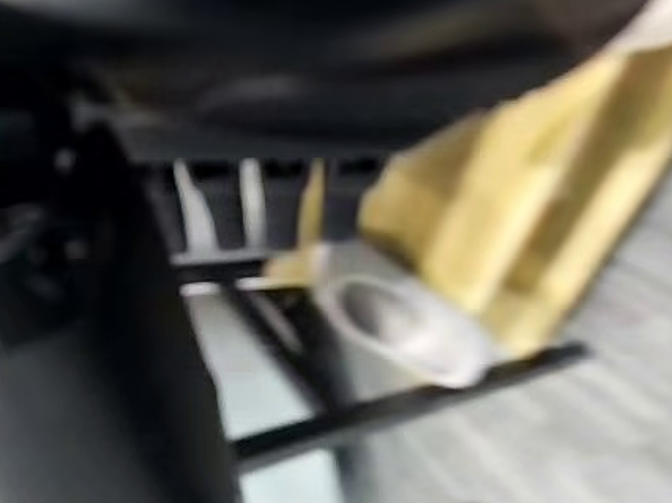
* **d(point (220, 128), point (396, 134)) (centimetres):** 3
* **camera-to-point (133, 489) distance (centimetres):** 6
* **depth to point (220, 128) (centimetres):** 7
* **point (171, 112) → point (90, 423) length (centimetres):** 4
